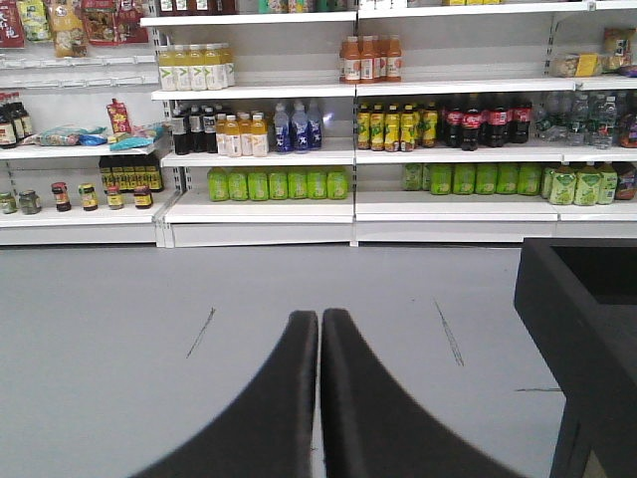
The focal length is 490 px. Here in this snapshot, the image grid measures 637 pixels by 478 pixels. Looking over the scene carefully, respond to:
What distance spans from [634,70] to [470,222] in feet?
2.947

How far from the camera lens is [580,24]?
2.200m

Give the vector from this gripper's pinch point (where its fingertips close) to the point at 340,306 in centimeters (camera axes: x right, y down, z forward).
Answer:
(8.9, 27.6, 171.4)

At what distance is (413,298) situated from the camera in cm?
186.9

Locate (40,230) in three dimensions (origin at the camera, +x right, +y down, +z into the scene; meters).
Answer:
(-1.292, 0.029, 2.327)

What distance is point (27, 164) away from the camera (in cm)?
261.1

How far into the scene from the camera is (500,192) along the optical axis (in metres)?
2.373

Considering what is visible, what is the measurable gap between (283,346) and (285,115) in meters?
2.161

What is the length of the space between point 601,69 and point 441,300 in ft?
4.124

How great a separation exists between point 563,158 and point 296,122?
3.809 ft

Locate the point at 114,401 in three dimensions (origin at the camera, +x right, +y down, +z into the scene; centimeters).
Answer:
(-57.6, 50.8, 142.2)

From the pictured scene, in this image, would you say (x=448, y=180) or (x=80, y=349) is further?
(x=448, y=180)

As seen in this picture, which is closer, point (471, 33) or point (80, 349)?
point (80, 349)

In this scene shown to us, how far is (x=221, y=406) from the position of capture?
4.559 ft

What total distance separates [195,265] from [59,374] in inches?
29.09

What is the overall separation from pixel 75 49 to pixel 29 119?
0.437 metres

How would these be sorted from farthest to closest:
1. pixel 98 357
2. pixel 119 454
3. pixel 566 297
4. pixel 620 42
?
pixel 620 42
pixel 98 357
pixel 119 454
pixel 566 297

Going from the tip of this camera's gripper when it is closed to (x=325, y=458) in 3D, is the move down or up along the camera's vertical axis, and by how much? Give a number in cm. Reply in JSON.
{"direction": "down", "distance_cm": 1.8}

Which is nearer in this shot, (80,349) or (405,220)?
(80,349)

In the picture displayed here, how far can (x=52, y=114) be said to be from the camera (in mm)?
2513

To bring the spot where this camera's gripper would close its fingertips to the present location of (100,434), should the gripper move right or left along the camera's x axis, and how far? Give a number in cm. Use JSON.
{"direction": "left", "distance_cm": 57.0}

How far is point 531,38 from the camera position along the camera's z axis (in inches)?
88.11

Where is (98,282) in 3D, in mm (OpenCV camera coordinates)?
(-904, 240, 2055)

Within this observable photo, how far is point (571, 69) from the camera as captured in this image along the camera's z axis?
6.806 feet

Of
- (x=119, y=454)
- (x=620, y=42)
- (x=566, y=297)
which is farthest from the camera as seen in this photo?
(x=620, y=42)

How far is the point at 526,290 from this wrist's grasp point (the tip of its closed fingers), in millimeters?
566

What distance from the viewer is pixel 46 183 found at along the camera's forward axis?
2650 millimetres
